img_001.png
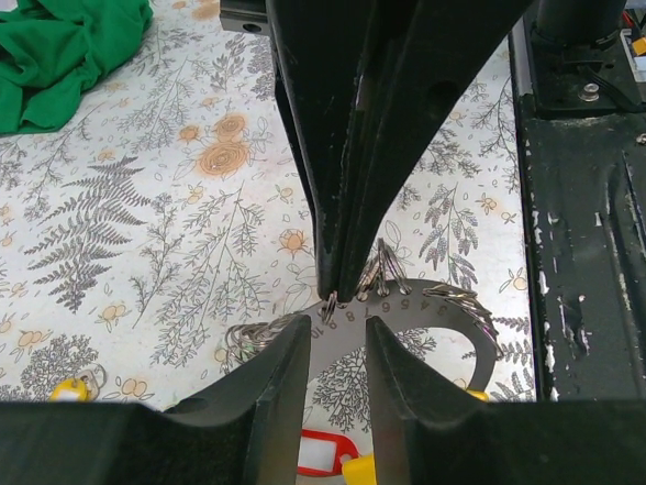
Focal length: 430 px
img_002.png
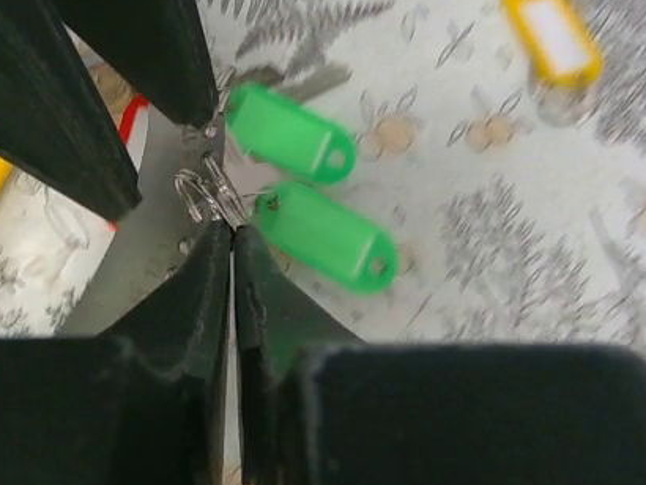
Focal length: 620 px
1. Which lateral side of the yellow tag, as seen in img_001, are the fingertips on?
right
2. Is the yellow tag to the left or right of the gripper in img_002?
right
